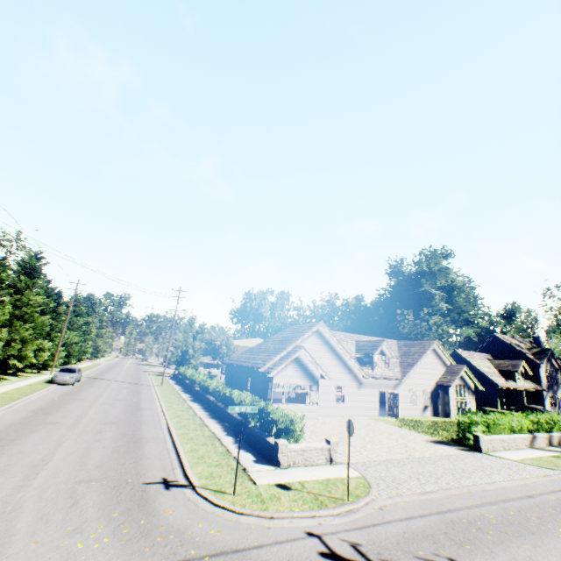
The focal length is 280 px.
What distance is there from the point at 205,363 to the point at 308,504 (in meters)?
68.8

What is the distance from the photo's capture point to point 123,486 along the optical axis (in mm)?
8625

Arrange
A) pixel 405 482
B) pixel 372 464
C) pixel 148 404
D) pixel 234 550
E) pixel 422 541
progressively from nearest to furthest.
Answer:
1. pixel 234 550
2. pixel 422 541
3. pixel 405 482
4. pixel 372 464
5. pixel 148 404

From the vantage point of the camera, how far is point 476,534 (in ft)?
25.2

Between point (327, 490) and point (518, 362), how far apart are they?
41.5 metres

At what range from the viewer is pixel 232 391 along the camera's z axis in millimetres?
19688

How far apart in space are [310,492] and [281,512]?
1725 mm

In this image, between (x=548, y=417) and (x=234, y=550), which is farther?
(x=548, y=417)

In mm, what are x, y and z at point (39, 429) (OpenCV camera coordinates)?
(-11387, 7047, 13227)

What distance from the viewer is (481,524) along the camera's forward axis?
820 cm

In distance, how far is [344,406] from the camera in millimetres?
24484

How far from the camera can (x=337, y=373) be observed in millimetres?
24906

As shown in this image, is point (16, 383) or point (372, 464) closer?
point (372, 464)

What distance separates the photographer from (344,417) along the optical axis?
23578mm

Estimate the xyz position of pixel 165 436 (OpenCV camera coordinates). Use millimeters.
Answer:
(-5795, 7822, 14102)

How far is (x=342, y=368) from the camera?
2523 cm

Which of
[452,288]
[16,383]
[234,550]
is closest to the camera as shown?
[234,550]

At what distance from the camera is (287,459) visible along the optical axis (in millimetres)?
11289

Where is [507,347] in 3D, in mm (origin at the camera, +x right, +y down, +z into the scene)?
(35115, 10392, 43469)

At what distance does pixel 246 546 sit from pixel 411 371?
26.2 metres

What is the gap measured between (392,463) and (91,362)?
70694mm

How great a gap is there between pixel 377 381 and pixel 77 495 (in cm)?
2423

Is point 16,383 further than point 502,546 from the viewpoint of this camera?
Yes
